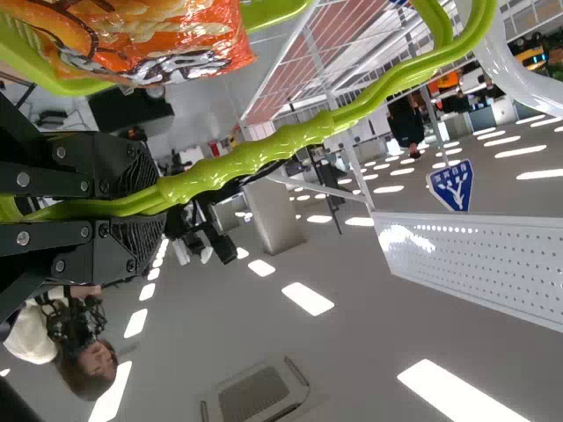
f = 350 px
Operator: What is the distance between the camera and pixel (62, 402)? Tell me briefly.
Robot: Pixel (62, 402) appears at a camera distance of 3.657 meters.
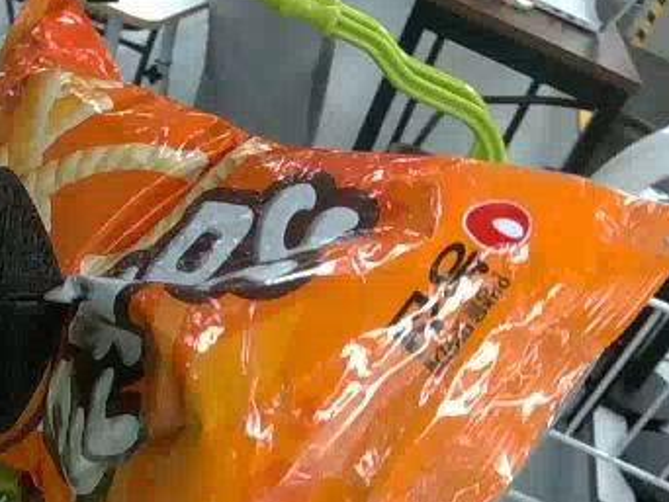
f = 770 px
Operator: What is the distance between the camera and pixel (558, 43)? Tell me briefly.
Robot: Pixel (558, 43) appears at a camera distance of 1.135 meters.
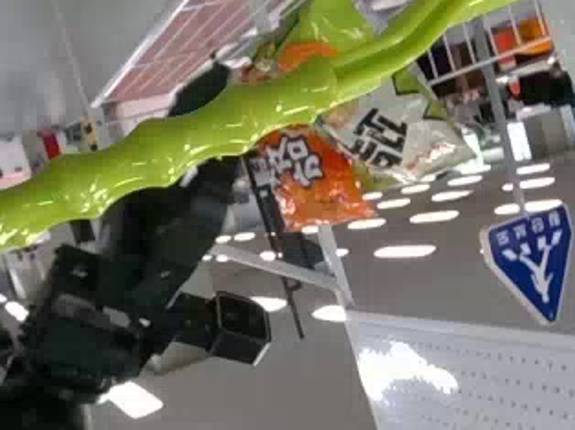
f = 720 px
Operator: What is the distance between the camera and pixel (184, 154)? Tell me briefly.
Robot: Pixel (184, 154) appears at a camera distance of 0.157 meters.
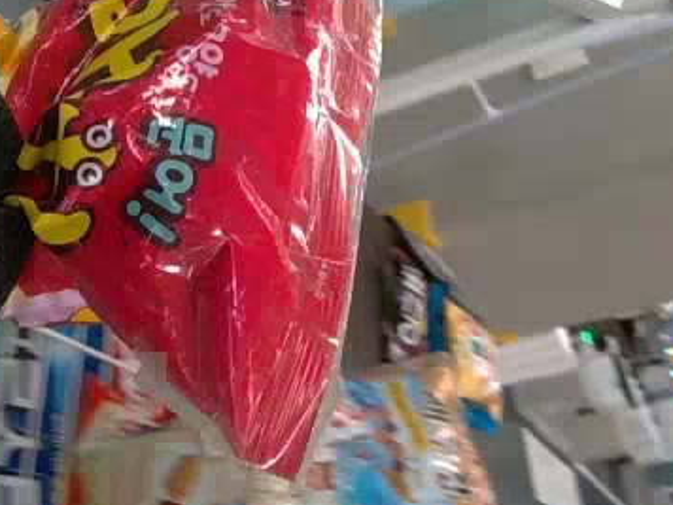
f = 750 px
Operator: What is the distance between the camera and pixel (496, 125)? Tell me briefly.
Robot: Pixel (496, 125) appears at a camera distance of 1.695 meters.
